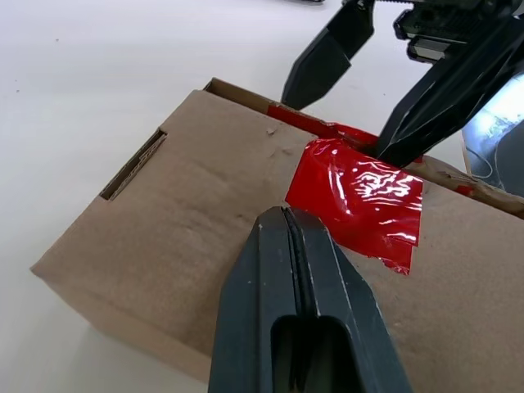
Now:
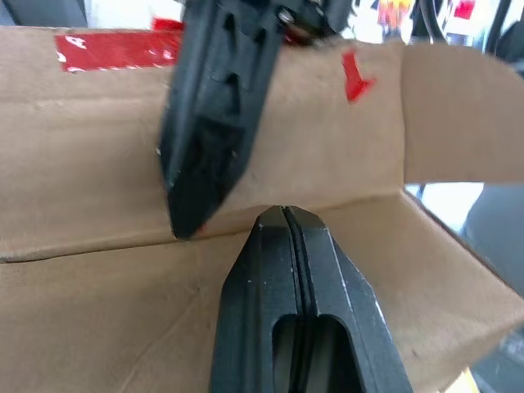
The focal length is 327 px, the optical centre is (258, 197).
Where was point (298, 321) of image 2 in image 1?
on the gripper
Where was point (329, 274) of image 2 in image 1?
on the gripper
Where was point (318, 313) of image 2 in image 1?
on the gripper
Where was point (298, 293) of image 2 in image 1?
on the gripper
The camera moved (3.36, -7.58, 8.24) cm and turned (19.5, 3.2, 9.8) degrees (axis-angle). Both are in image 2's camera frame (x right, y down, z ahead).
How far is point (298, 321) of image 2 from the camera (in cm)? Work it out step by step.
Match in image 1: it moves with the camera, so can't triangulate
Depth by eye ≈ 5.9 cm
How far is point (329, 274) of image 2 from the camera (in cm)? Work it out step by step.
Match in image 1: it moves with the camera, so can't triangulate
Depth by eye ≈ 6.5 cm
